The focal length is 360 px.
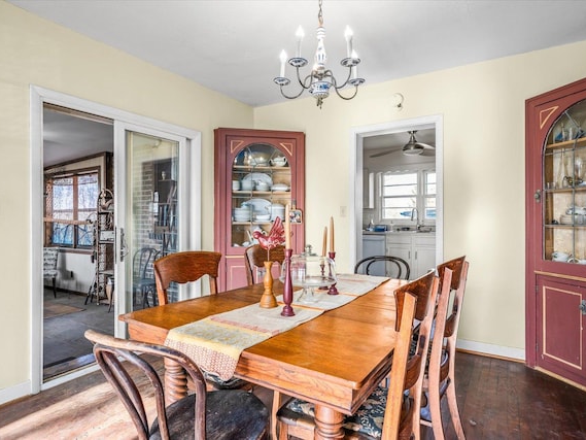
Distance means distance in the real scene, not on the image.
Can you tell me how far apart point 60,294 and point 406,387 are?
6.27 meters

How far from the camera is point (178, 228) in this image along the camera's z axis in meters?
3.61

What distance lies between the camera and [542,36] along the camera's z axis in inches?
108

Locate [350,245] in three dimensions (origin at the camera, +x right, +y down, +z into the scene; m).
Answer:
(0.62, 0.28, 3.84)

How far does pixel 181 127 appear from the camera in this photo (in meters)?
3.52

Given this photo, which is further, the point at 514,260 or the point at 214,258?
the point at 514,260

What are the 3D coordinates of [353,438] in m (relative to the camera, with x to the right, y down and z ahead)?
(0.21, 0.75, 1.23)

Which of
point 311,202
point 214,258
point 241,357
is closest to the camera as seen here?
point 241,357

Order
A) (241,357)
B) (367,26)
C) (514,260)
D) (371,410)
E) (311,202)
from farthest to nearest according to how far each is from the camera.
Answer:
(311,202), (514,260), (367,26), (371,410), (241,357)

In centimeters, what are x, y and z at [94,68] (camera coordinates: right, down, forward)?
(-156, -119, 275)

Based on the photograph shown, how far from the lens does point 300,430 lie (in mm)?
1333

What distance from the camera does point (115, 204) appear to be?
117 inches

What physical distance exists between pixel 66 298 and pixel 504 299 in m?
5.86

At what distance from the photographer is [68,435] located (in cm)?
191

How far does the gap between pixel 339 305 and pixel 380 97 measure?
8.81 feet

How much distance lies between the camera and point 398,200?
6.38 m

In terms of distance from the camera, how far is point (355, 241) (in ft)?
12.6

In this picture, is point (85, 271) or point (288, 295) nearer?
point (288, 295)

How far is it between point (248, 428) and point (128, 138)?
8.90 ft

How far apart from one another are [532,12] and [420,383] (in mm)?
2544

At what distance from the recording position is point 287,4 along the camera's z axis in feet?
7.58

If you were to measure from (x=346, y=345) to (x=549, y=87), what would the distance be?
300cm

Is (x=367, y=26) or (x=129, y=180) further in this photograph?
(x=129, y=180)
